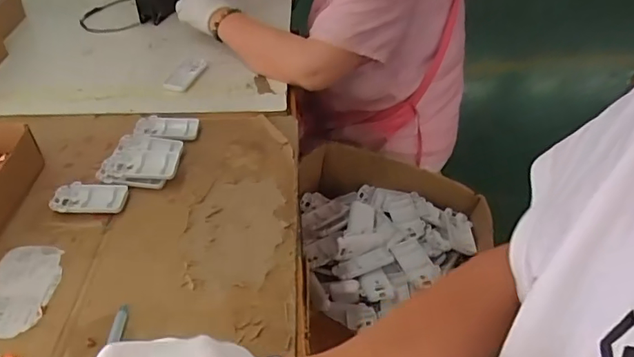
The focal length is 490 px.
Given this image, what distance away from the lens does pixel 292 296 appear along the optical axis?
517 mm

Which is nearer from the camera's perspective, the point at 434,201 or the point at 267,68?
the point at 267,68

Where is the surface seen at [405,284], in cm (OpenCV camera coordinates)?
(13.1, 15.8, 77.3)

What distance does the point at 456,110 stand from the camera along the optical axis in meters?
0.988

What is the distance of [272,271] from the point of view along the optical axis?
54.1 cm

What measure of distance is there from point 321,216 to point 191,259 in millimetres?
352

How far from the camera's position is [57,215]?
0.571 m

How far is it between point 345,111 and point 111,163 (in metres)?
0.479

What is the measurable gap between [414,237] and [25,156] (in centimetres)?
61.2

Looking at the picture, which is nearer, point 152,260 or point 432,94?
point 152,260

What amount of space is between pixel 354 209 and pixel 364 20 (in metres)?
0.313

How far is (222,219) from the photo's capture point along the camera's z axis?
23.40 inches

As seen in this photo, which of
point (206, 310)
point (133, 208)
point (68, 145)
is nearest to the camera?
point (206, 310)

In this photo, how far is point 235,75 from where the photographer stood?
2.614 ft

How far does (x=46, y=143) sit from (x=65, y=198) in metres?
0.121

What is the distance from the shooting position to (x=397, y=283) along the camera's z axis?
77.7 cm

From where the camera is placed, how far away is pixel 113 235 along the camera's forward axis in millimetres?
557

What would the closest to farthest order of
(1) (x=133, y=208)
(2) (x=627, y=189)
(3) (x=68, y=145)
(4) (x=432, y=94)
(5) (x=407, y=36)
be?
(2) (x=627, y=189) < (1) (x=133, y=208) < (3) (x=68, y=145) < (5) (x=407, y=36) < (4) (x=432, y=94)

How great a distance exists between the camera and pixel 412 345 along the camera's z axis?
35.1 centimetres

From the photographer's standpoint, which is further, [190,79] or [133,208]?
[190,79]

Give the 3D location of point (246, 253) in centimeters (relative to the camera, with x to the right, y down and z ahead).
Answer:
(-8.1, 8.6, 55.7)

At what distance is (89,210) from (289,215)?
24.9 cm

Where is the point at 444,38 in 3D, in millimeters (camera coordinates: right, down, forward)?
(221, -247, 889)
